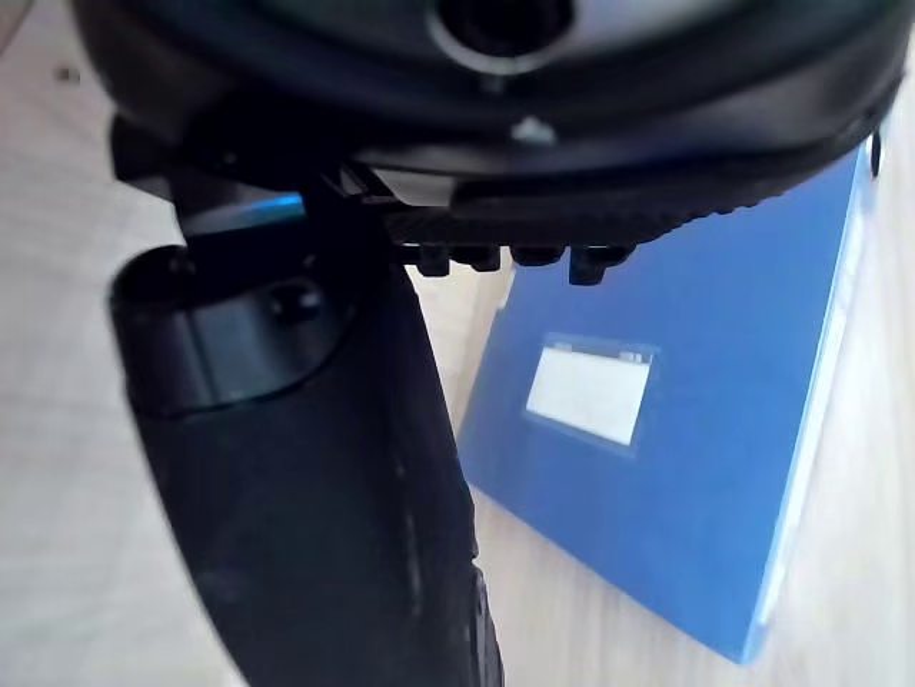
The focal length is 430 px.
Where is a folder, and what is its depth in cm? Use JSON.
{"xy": [702, 474], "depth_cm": 18.4}
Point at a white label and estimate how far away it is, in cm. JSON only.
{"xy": [589, 392], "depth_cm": 24.0}
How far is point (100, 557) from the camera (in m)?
0.271
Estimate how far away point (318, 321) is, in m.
0.048
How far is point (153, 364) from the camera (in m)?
0.045
